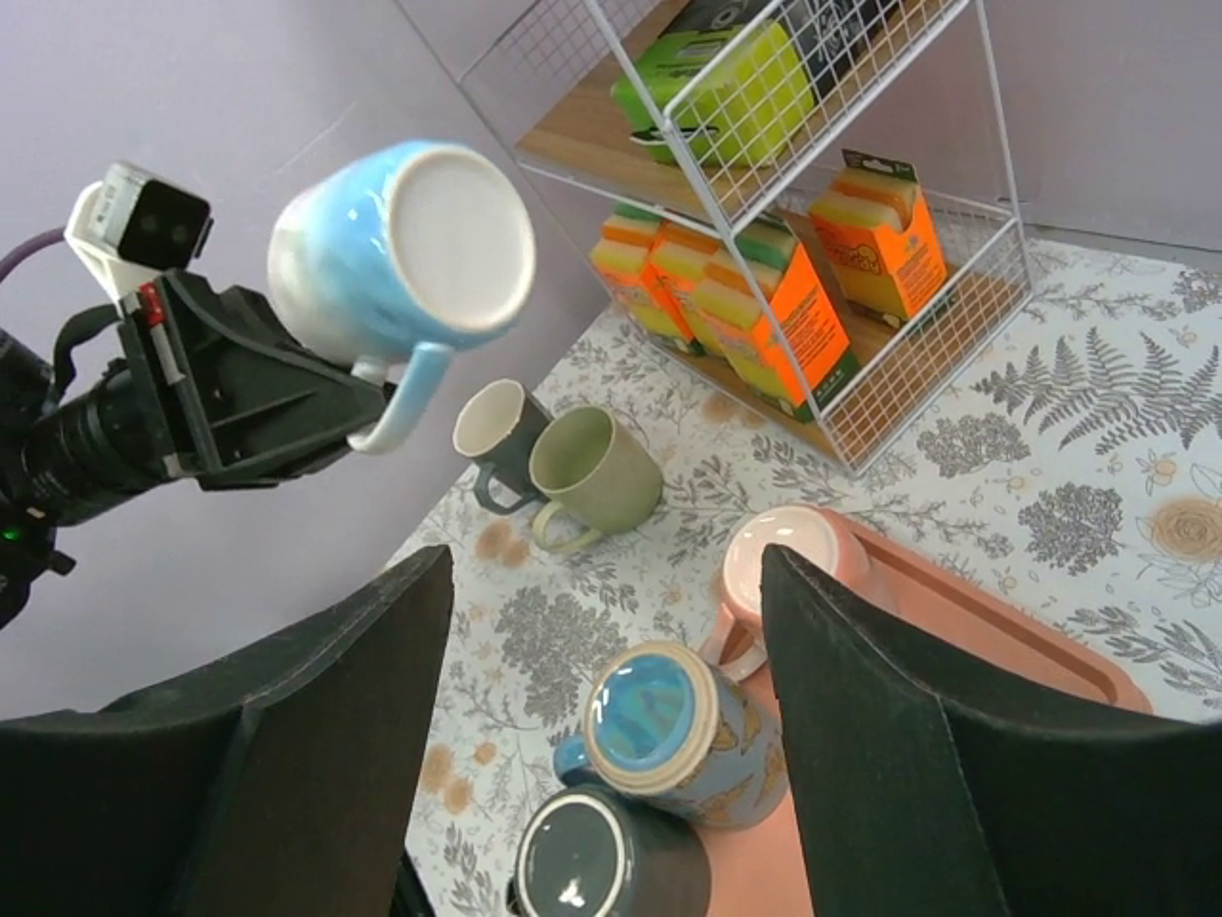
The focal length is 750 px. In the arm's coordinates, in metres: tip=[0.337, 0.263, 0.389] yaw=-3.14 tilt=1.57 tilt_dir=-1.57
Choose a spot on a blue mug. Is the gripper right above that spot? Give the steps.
Blue mug: pixel (673, 736)
Spot straight below the gripper: (986, 889)
Offset right in the image ≈ -0.112 m
Offset up in the image ≈ 0.061 m
Image right, in the arm's axes = (cos(yaw), sin(yaw)) = (cos(-3.14), sin(-3.14)) = (-1.000, -0.002)
Image up, in the arm's axes = (-sin(yaw), cos(yaw)) = (0.002, -1.000)
Move = offset right × image right + offset up × image up = -0.112 × (-1.000, -0.002) + 0.061 × (0.002, -1.000) = (0.112, -0.061) m
Target = tip + move = (0.337, 0.263) + (0.112, -0.061) = (0.449, 0.202) m
Length of the move = √(0.112² + (-0.061)²) = 0.128 m
Lined up (within 0.02 m)? 0.128 ≥ 0.02, so no
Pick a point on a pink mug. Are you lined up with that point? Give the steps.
Pink mug: pixel (816, 533)
Spot straight below the gripper: (986, 889)
Offset right in the image ≈ -0.024 m
Offset up in the image ≈ 0.169 m
Image right, in the arm's axes = (cos(yaw), sin(yaw)) = (cos(-3.14), sin(-3.14)) = (-1.000, -0.002)
Image up, in the arm's axes = (-sin(yaw), cos(yaw)) = (0.002, -1.000)
Move = offset right × image right + offset up × image up = -0.024 × (-1.000, -0.002) + 0.169 × (0.002, -1.000) = (0.024, -0.169) m
Target = tip + move = (0.337, 0.263) + (0.024, -0.169) = (0.361, 0.094) m
Length of the move = √(0.024² + (-0.169)²) = 0.171 m
Lined up (within 0.02 m)? 0.171 ≥ 0.02, so no
